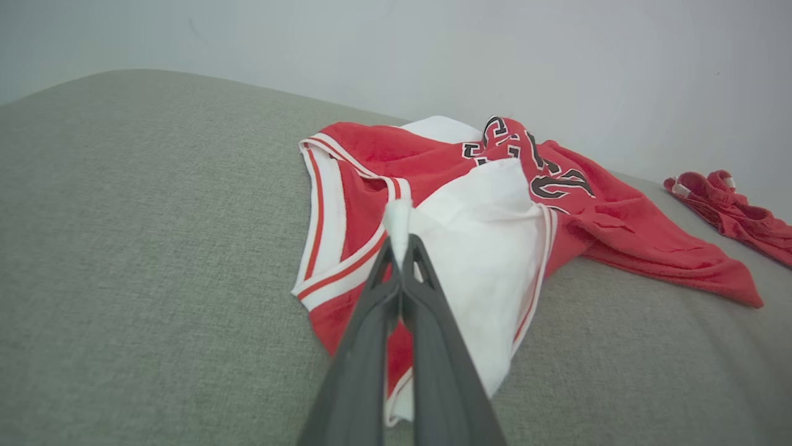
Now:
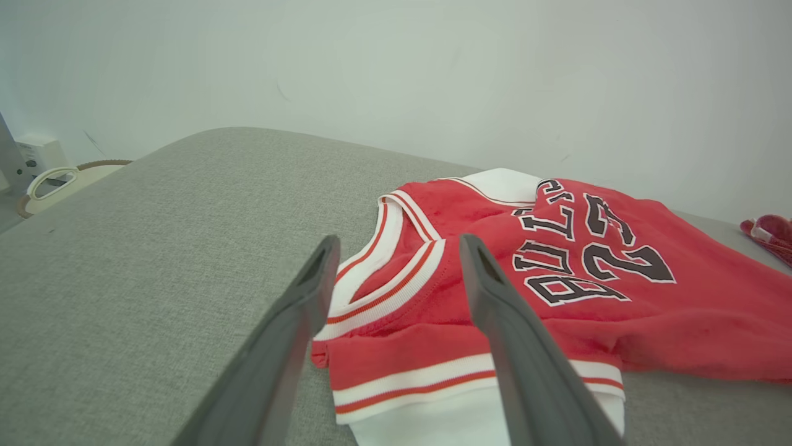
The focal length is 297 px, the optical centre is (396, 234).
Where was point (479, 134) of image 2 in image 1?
[421, 88]
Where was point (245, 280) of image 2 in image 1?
[118, 228]
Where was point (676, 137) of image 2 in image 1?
[610, 98]
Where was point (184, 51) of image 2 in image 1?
out of view
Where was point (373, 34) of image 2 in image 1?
out of view
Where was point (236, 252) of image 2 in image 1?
[110, 198]
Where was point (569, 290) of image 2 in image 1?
moved
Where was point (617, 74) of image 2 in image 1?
[558, 29]
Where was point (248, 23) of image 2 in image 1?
out of view
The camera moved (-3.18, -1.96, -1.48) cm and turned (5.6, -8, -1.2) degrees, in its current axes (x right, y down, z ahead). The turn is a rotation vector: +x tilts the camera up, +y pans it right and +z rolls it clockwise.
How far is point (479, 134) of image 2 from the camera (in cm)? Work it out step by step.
In image 1: (421, 88)
Lens distortion: small
With the camera's turn undone = (421, 88) rotated by (-5.6, 8, 1.2) degrees = (464, 121)
Parallax in x = 464 − 479 = -15 px
Pixels from centre = 464 − 396 = 68 px
Depth = (focal length × move right − pixels from centre × move ahead) ÷ parallax = (297 × (-3.18) − 68 × (-1.48)) ÷ (-15) = (-944.46 − (-100.64)) ÷ (-15) = -843.82 ÷ (-15) = 56.3 cm
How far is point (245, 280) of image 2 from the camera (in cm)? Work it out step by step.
In image 1: (118, 228)
Lens distortion: too large to triangulate
Depth ≈ 19.0 cm
